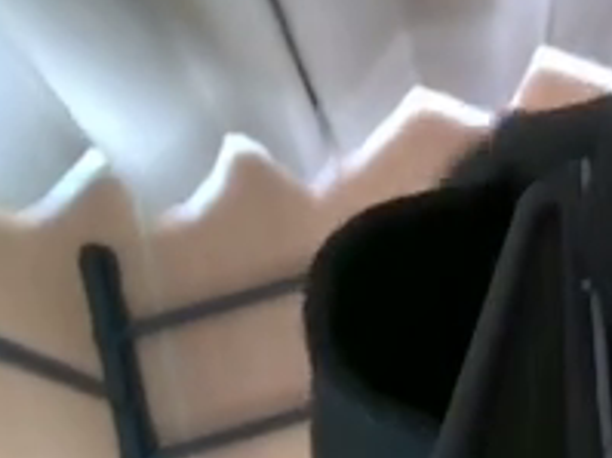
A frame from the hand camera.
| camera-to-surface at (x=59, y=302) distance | 1.36 m |
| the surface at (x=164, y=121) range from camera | 1.19 m |
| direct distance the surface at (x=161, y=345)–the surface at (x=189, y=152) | 0.25 m |
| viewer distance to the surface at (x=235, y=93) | 1.17 m |
